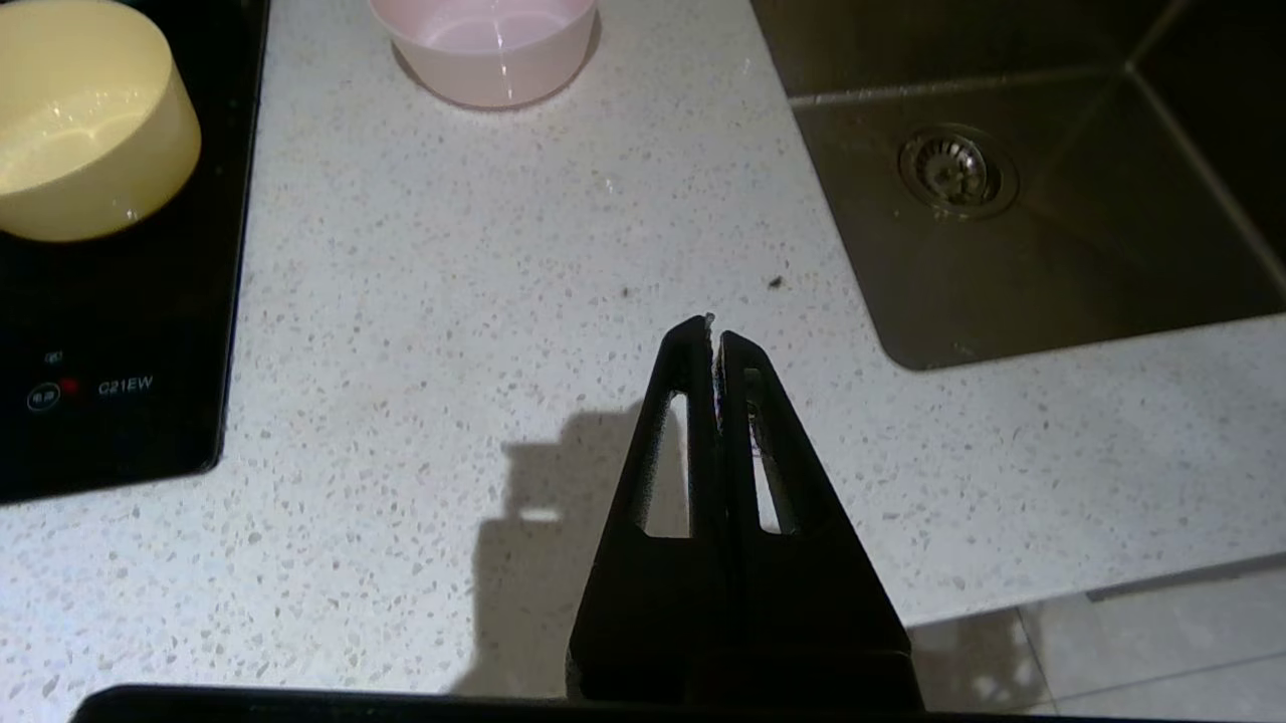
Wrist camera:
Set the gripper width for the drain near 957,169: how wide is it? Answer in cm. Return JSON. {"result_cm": 11.9}
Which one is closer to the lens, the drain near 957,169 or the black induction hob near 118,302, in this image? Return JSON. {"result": "black induction hob"}
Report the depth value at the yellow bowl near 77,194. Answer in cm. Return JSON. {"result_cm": 28.9}
